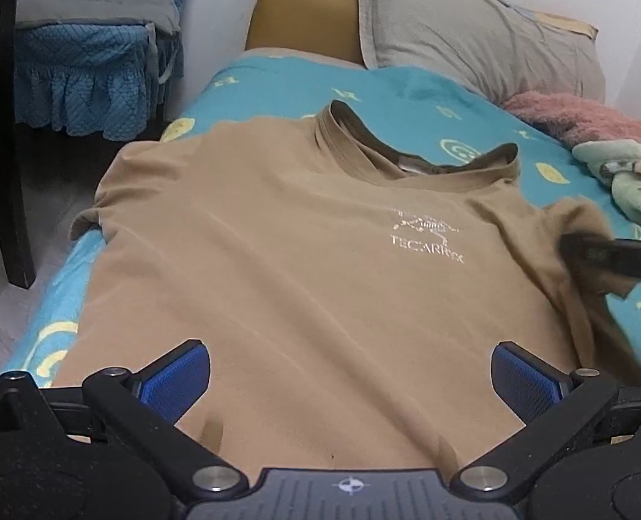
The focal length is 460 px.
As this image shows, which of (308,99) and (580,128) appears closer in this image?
(308,99)

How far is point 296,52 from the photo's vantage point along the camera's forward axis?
2.935ft

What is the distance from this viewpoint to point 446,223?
0.374 meters

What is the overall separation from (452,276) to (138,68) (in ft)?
2.443

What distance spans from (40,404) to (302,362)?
18.1 centimetres

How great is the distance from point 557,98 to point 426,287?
77.0 centimetres

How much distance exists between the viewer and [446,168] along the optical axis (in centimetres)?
48.6

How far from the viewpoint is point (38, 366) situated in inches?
8.47

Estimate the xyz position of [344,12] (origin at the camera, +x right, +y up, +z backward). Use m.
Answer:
(0.047, 0.544, -0.900)

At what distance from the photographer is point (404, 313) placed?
286 mm

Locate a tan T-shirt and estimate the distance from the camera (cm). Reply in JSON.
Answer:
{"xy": [300, 275], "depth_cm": 30.2}

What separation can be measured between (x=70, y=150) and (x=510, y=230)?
3.832 feet

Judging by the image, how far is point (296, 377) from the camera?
23.6 centimetres

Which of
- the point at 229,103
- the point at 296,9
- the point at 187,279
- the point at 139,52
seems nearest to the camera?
the point at 187,279

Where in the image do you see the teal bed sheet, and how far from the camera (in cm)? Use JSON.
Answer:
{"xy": [251, 85], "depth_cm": 63.3}

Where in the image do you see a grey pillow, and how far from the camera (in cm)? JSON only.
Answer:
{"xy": [469, 37], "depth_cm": 86.7}

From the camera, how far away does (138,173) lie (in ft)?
1.307

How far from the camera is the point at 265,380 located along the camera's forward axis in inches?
9.18

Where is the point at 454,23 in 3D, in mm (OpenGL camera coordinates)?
(285, 511, -862)

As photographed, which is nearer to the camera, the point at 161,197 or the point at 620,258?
the point at 620,258

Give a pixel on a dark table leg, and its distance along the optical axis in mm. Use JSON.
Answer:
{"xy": [2, 85], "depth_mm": 506}

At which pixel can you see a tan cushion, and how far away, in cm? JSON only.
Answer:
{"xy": [306, 12], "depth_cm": 90.4}
